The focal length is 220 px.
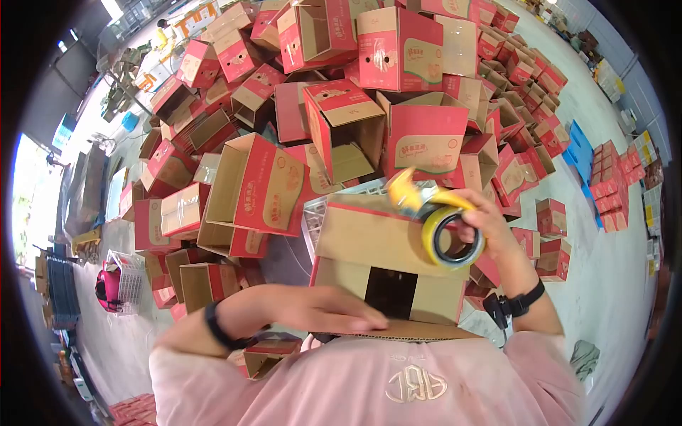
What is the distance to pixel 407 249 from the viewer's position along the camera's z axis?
333 mm

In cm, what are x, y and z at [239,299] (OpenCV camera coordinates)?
(-12.5, 9.6, 22.0)

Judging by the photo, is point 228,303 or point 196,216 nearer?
point 228,303

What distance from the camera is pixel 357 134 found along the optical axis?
871 millimetres

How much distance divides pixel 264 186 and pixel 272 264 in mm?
798

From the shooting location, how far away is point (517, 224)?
1.32m

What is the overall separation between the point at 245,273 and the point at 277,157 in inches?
27.73

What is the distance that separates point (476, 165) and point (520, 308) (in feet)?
2.12

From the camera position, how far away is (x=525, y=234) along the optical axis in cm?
102.0

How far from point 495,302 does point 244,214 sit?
59.5 cm

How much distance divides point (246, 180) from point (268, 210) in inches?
4.78

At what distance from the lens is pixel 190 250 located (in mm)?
877

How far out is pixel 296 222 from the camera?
2.449ft

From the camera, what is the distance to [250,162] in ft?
1.75

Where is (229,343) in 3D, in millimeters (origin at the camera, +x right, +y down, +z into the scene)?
(-146, 158, 210)

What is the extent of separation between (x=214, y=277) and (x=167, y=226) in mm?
321

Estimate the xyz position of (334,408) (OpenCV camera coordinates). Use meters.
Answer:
(-0.010, 0.163, 0.132)

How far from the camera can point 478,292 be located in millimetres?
1053

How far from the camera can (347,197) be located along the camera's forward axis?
2.047 ft
